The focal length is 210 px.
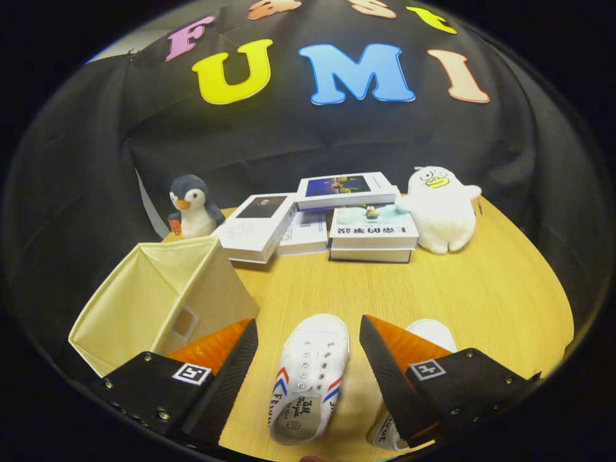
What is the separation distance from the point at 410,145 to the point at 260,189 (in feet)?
1.97

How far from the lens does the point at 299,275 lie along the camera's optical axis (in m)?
0.40

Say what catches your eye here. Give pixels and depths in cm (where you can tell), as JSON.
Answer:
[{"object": "cream fabric storage box", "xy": [159, 301], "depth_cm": 32.3}, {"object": "wooden worktop", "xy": [487, 289]}]

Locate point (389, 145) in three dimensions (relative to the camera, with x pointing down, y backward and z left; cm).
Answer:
(-34.4, -63.8, -28.3)

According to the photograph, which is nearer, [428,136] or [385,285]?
[385,285]

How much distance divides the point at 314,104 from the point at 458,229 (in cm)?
61.5

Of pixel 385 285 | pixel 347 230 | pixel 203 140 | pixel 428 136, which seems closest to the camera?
pixel 385 285

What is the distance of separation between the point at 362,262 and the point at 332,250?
0.07m

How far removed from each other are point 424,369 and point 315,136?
2.476 ft

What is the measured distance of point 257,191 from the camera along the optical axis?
819 mm

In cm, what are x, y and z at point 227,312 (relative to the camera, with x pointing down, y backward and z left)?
(12.4, -24.8, 10.8)

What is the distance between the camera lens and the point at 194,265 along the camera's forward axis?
278mm

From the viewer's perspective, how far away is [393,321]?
0.28m

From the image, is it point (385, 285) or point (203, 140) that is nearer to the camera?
point (385, 285)

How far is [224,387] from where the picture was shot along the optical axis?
0.202ft

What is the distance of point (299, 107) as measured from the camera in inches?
23.89

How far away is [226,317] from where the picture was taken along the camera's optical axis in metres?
0.24

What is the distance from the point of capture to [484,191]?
1.985ft
